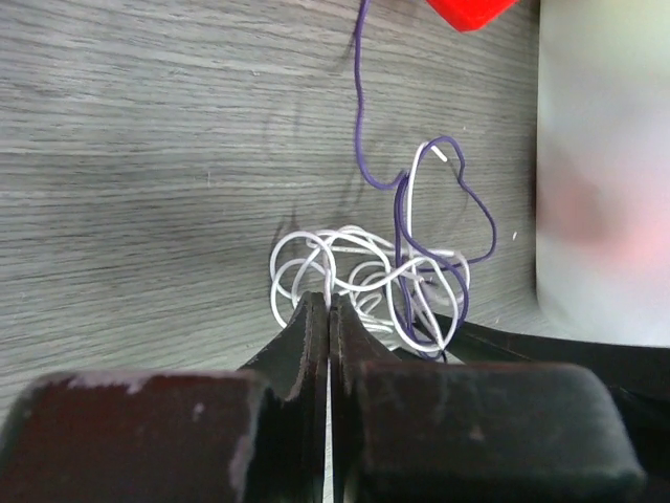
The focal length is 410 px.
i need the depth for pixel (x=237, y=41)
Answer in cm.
12.1

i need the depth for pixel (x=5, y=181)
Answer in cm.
9.8

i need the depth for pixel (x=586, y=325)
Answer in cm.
26.3

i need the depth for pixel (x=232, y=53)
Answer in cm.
12.1

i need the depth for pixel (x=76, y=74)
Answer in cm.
10.0

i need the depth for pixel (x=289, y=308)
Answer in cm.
16.4

